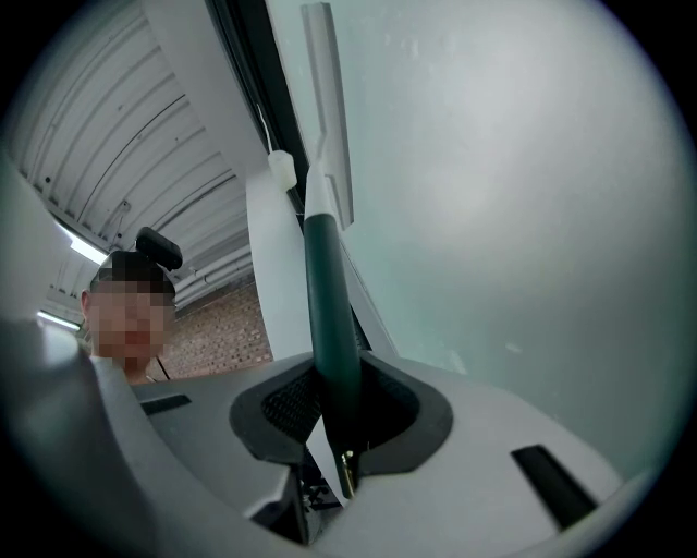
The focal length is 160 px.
Q: Find the real distance, not the image one, between the point at (350, 261) and the point at (258, 274). In cm, please.
A: approx. 37.3 cm
Q: Find the real distance, not the image one, between the point at (199, 270) and the point at (263, 295). In cm, please.
A: approx. 162.9 cm
Q: Find the real distance, not the image one, between the point at (301, 344) and the point at (206, 365). In cm, please.
A: approx. 214.0 cm
Q: i need the depth for the point at (284, 323)
In cm, please.
A: approx. 51.7 cm
Q: Need depth of the point at (258, 274) from the camera. In cm, please.
A: approx. 60.0 cm
Q: Need to know if the point at (199, 270) is further from the camera than the point at (301, 344). Write 1 for yes and 0 for no.
A: 1
Q: How much deeper does the point at (206, 365) sit in the image than the point at (350, 261), in cm?
A: approx. 105.3 cm
Q: I want to know how far the point at (263, 295) is from the camera. In cm, please.
A: approx. 56.3 cm
